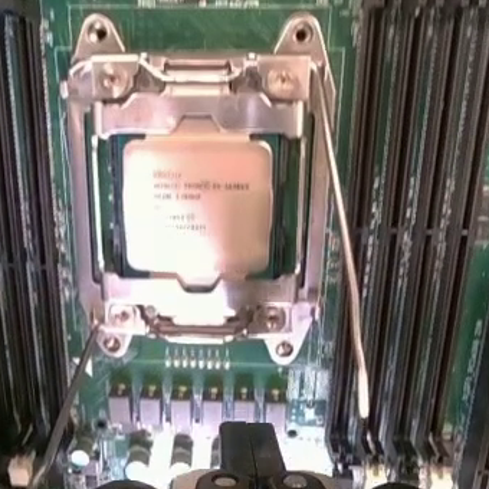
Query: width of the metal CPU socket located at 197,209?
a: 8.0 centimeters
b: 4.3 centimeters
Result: b
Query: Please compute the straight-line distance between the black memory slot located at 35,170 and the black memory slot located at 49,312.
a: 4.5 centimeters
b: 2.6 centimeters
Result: a
